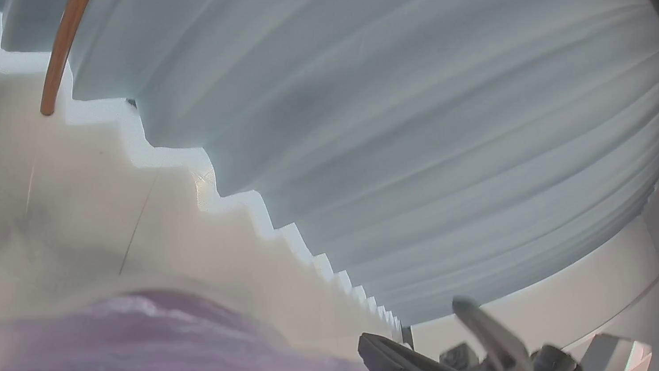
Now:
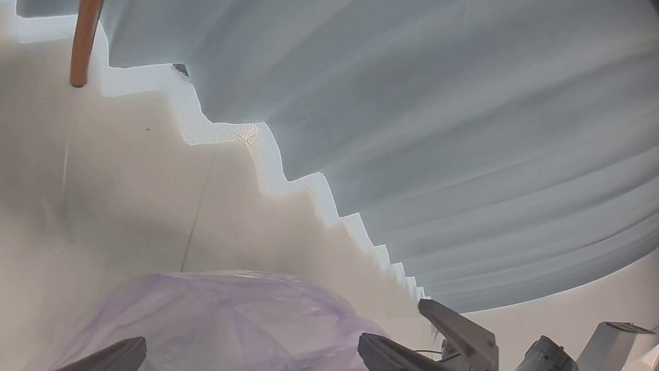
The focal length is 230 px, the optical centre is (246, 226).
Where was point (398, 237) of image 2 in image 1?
[336, 246]
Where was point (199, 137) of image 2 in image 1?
[145, 160]
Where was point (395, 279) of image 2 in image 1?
[342, 290]
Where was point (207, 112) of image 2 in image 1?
[150, 139]
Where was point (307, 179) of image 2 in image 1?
[241, 196]
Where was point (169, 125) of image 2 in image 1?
[119, 150]
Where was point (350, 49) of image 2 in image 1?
[263, 85]
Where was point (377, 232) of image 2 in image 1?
[315, 242]
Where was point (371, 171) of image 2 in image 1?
[299, 187]
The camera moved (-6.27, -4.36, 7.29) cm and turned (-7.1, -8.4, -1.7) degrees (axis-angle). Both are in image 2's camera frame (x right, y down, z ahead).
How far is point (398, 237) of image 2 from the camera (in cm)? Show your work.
Match in image 1: (336, 246)
Lens distortion: too large to triangulate
Depth by eye ≈ 63.2 cm
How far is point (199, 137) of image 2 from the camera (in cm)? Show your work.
Match in image 1: (145, 160)
Lens distortion: too large to triangulate
Depth by eye ≈ 41.3 cm
